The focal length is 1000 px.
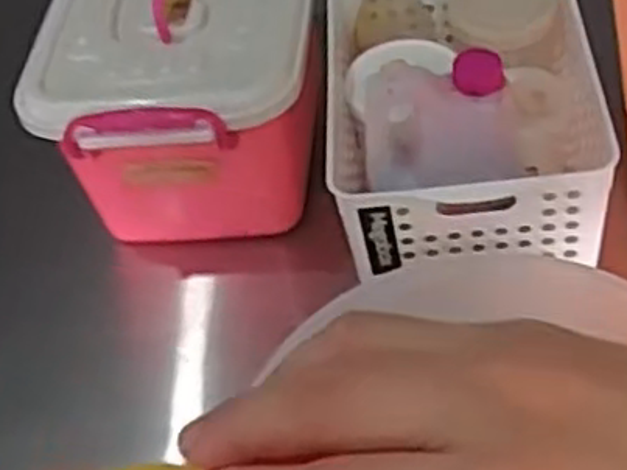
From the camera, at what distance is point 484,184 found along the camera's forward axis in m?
0.598

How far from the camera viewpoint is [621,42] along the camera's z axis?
0.645 m

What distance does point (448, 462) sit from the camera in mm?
189

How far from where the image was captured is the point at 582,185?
1.966 ft

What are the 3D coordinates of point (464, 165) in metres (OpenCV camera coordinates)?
(0.094, -0.043, 0.611)

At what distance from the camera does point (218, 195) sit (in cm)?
75.3

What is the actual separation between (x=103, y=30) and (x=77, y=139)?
101 mm

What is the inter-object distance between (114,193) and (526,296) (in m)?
0.334

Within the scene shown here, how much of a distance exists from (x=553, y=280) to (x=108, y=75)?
0.331 m

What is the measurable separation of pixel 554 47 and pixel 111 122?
0.341 metres

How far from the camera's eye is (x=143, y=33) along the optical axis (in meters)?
0.717

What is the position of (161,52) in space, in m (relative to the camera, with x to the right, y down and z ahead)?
(-0.104, -0.127, 0.699)

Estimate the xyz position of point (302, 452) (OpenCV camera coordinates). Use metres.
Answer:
(-0.002, 0.045, 0.214)

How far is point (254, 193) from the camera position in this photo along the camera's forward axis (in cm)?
75.4

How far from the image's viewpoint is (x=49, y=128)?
67.7 centimetres

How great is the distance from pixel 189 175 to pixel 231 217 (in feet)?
0.175

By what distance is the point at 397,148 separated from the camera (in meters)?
0.626

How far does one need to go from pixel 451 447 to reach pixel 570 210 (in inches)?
17.57
